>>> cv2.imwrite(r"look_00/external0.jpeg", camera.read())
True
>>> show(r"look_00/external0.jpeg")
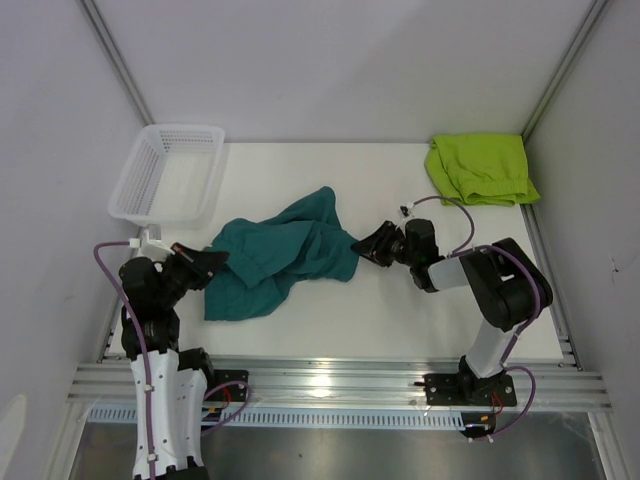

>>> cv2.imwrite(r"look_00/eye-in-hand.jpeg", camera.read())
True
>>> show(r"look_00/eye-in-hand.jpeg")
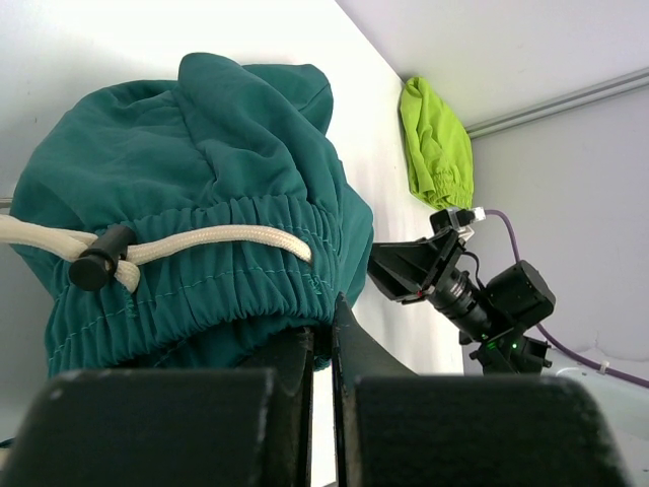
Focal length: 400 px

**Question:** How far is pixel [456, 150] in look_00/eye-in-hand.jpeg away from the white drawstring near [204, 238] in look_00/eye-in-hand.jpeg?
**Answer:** 915 mm.

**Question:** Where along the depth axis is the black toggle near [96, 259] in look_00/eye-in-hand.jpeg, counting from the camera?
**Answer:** 99 mm.

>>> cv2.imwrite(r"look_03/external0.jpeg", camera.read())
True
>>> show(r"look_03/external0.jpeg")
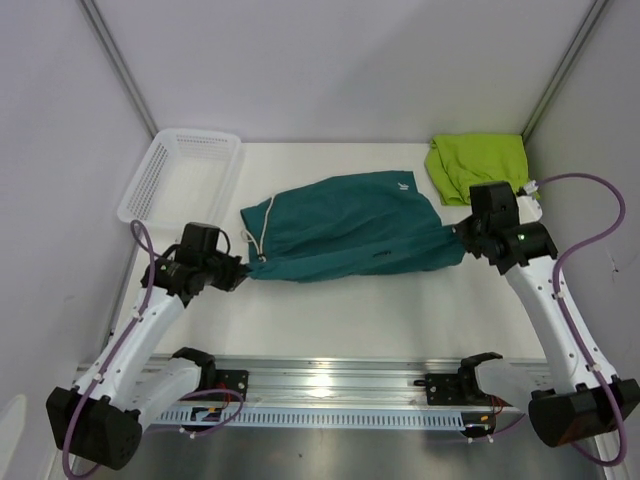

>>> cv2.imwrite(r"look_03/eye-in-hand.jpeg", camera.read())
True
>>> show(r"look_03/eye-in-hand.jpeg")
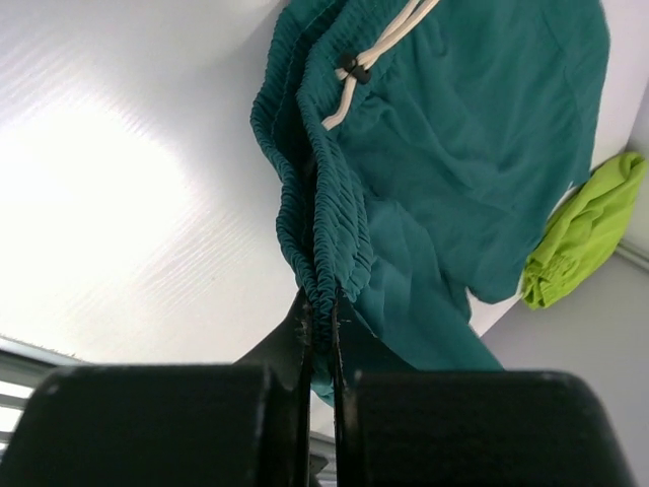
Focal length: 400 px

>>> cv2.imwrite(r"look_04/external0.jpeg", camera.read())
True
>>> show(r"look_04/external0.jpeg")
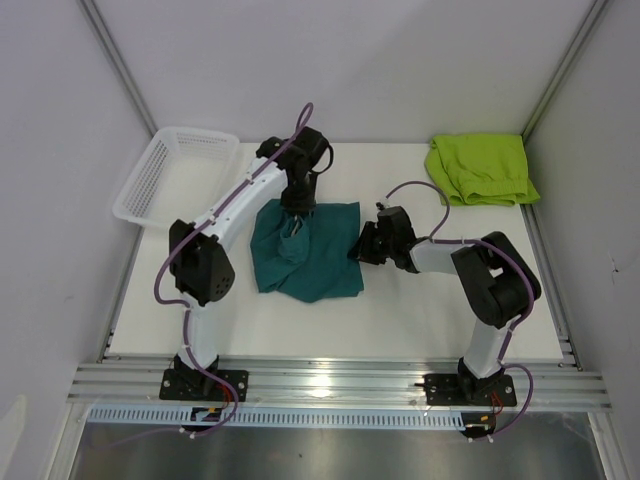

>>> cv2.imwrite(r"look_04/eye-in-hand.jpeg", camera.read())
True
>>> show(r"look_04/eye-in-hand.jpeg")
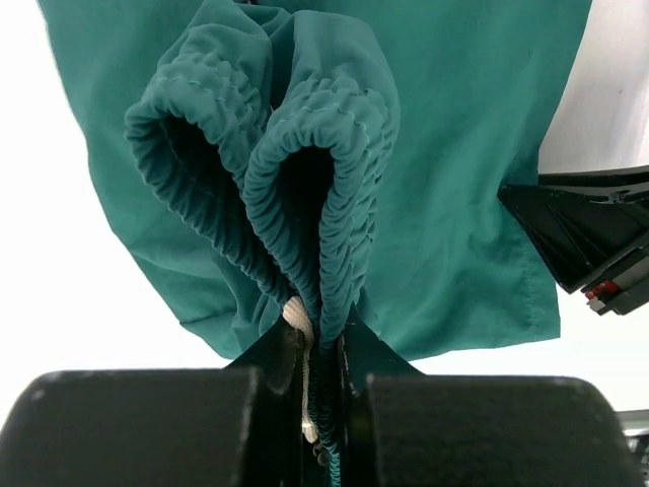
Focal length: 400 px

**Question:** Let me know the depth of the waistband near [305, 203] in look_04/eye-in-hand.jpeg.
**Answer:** 105 mm.

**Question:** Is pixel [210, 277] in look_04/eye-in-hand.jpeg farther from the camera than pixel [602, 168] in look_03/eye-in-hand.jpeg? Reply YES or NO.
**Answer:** NO.

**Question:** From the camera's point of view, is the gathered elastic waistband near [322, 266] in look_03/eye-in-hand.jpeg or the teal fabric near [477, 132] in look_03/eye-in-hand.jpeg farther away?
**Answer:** The teal fabric.

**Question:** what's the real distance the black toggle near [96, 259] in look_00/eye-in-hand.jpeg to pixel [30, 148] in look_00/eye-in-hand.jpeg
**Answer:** 217 mm.

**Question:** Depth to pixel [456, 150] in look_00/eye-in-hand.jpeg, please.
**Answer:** 938 mm.

